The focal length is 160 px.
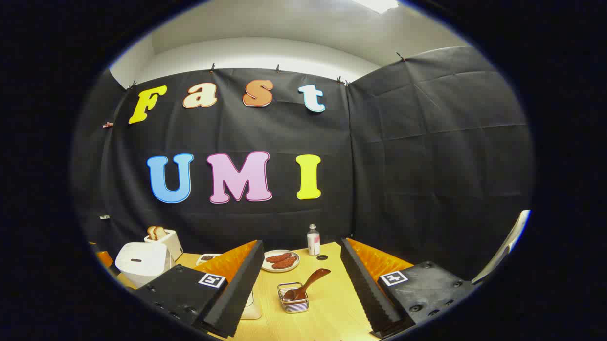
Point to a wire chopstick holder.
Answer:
(296,307)

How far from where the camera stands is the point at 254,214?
2.744 feet

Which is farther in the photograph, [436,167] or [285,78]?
[285,78]

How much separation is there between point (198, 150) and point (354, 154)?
1.066m

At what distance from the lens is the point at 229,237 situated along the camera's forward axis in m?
0.763

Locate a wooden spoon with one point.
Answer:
[306, 283]

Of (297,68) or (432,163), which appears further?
(297,68)

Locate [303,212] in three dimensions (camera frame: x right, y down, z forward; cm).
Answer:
(-0.3, 29.7, 94.4)

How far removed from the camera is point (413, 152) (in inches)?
29.94

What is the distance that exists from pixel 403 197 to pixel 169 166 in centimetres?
140.4

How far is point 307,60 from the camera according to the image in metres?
1.243

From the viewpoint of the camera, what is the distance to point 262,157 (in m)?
0.895

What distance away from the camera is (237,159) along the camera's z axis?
0.838 m

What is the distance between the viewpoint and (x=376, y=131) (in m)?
1.021

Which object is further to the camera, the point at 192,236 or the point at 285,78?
the point at 285,78

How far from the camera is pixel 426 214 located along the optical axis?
0.639 metres

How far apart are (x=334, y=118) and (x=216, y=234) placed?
3.966ft

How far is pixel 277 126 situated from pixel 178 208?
0.840 m

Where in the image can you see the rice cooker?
[142, 262]

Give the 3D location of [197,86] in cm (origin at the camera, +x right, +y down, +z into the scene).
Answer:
(-73.9, -67.4, 76.2)
